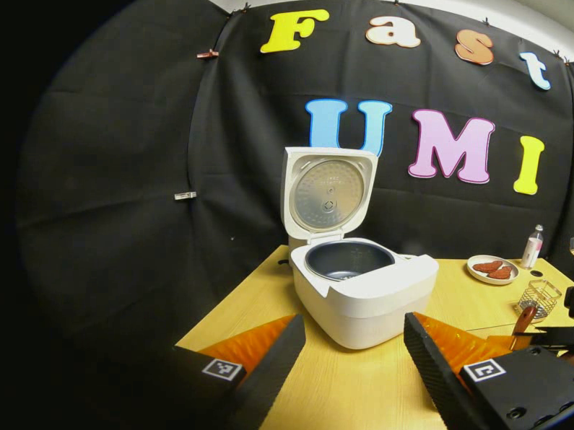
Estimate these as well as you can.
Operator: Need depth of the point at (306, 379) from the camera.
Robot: about 12.2 in
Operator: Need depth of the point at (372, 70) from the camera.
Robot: about 27.1 in
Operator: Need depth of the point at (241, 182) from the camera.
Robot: about 37.4 in
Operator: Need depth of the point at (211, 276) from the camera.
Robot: about 41.5 in
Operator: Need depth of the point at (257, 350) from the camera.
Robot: about 4.0 in
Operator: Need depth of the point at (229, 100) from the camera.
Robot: about 34.2 in
